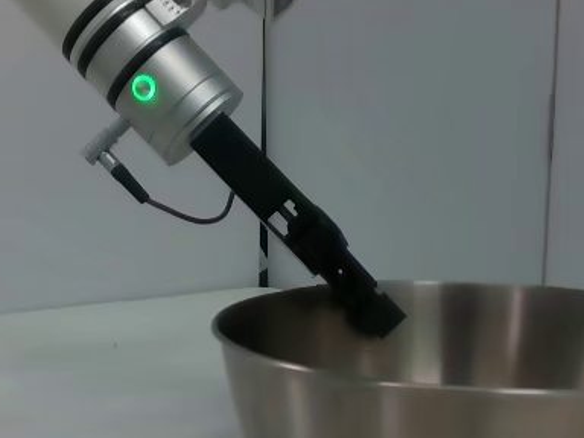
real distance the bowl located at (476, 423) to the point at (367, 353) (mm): 182
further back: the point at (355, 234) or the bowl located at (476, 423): point at (355, 234)
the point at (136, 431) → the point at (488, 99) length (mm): 422
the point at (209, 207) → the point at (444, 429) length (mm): 708
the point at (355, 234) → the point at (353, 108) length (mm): 124
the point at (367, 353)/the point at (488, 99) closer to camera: point at (367, 353)
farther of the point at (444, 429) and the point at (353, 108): point at (353, 108)
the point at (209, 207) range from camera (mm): 994
